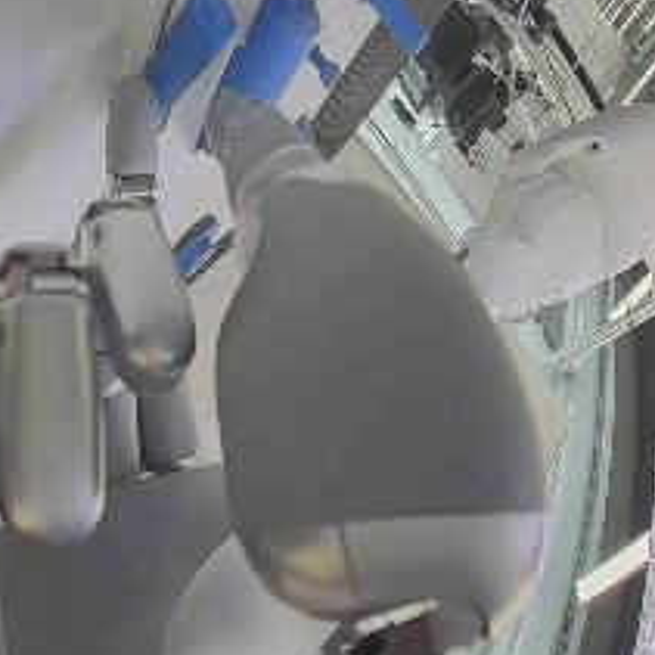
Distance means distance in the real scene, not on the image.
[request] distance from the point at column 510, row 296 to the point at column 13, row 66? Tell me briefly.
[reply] Roughly 34.6 cm in a straight line.
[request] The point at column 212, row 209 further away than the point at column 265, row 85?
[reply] yes
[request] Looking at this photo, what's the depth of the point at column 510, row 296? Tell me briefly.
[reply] 33.3 cm, roughly.
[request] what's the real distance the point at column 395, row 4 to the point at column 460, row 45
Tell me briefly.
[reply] 168.4 cm
